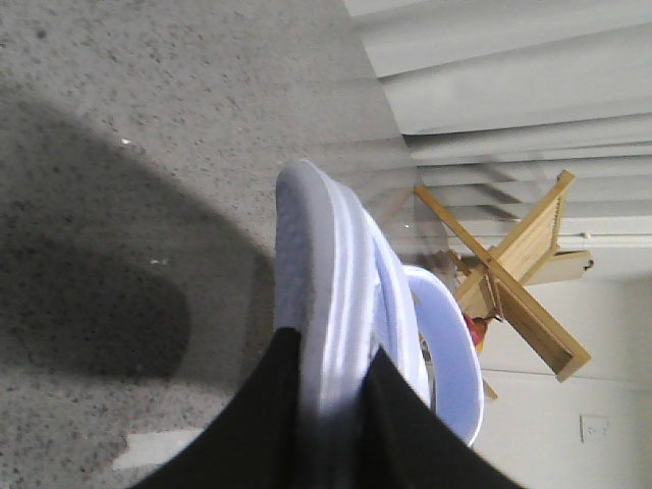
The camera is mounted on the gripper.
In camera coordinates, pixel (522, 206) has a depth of 115.9 centimetres.
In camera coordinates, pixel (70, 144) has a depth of 21.5 centimetres.
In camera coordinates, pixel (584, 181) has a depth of 102.0 centimetres.
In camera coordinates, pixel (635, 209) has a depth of 110.7 centimetres.
